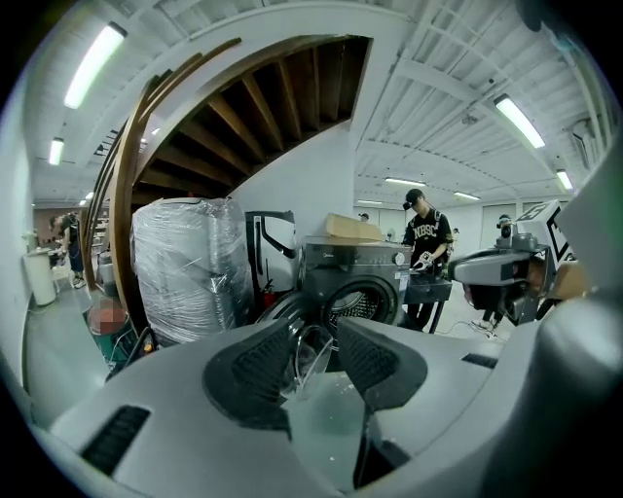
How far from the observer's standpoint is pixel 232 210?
77.2 cm

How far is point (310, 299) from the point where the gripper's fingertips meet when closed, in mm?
456

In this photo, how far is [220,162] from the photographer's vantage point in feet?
4.19

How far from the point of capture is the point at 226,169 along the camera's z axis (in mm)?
1474

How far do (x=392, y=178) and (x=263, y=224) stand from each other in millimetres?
3543

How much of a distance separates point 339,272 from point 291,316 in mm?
327

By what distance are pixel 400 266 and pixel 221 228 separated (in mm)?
971

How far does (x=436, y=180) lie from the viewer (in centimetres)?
322.3

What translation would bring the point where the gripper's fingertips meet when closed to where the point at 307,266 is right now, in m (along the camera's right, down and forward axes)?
(-0.036, 0.031, 0.561)

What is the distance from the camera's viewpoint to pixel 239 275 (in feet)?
2.79

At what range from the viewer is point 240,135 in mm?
1056

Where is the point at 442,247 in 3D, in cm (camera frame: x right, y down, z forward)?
(124.5, -0.3, 114.9)

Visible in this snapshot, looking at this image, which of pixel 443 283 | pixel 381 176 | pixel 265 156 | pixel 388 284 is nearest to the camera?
pixel 388 284

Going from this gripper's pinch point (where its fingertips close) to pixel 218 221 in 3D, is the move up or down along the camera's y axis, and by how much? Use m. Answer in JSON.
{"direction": "up", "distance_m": 0.190}

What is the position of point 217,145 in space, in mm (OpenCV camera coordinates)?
(-863, -928, 1028)

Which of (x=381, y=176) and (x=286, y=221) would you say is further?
(x=381, y=176)

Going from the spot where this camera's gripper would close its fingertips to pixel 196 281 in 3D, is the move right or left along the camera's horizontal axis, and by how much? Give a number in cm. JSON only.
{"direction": "left", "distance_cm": 57.7}

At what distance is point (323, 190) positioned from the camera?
1783 mm

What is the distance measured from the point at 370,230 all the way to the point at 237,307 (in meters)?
1.27

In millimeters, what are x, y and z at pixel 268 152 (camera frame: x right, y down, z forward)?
(-579, -1234, 1653)

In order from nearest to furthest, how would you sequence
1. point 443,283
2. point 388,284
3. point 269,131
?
point 388,284 → point 443,283 → point 269,131

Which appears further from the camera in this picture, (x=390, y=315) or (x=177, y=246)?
(x=390, y=315)

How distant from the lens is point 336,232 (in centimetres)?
126.2

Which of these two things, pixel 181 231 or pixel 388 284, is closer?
pixel 181 231

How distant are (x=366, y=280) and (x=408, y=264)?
272 mm

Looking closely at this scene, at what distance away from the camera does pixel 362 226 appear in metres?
1.37

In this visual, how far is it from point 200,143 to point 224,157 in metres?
0.34
